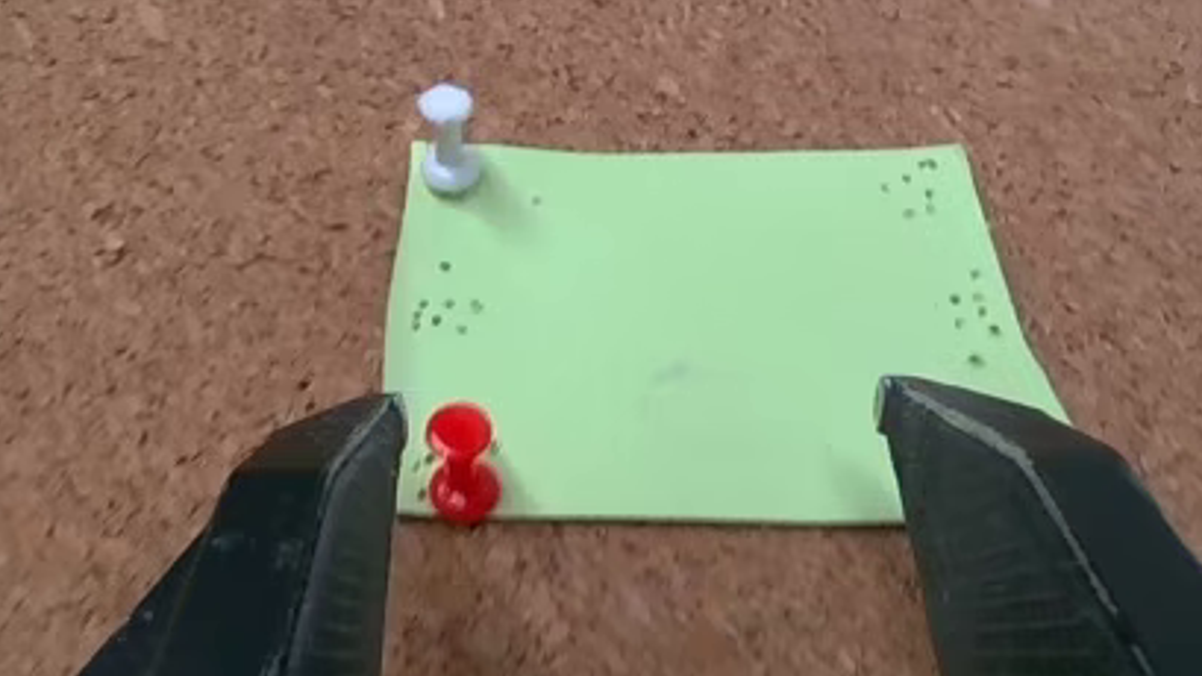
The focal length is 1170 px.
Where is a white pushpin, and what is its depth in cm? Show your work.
Location: (454, 163)
Edges: (447, 83), (452, 195)
Apparent span = sqrt((452 - 447)^2 + (195 - 83)^2) = 112 px
True span: about 1.5 cm
Distance from the camera = focal length * true span / apparent span = 1170 * 1.5 / 112 = 15.7 cm
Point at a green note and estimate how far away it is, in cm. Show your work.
Location: (671, 330)
Edges: (386, 335), (1021, 335)
Apparent span = 1021 - 386 = 635 px
True span: about 7.9 cm
Distance from the camera = focal length * true span / apparent span = 1170 * 7.9 / 635 = 14.6 cm
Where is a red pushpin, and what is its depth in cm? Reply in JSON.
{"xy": [468, 492], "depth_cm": 12.6}
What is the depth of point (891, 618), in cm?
12.6
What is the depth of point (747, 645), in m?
0.123
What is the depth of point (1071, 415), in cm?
14.0
